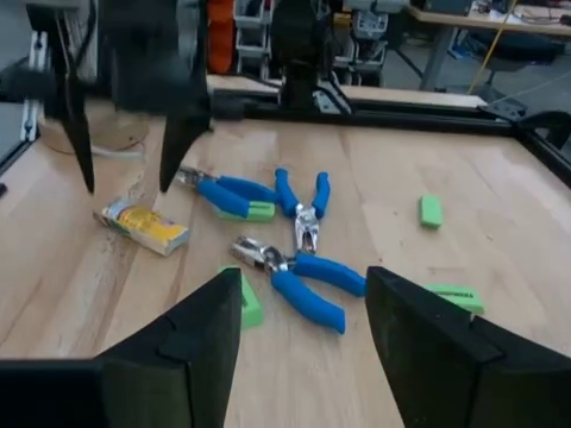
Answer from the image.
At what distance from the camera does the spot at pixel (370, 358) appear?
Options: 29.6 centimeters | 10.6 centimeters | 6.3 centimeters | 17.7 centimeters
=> 29.6 centimeters
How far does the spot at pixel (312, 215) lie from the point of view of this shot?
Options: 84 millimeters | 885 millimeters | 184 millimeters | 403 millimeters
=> 403 millimeters
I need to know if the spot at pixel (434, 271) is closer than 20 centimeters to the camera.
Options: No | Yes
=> No
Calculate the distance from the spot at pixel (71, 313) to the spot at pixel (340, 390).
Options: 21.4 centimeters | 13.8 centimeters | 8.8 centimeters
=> 21.4 centimeters
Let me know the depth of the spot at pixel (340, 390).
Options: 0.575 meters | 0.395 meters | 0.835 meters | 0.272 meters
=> 0.272 meters
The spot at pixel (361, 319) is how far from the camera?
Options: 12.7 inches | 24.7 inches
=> 12.7 inches
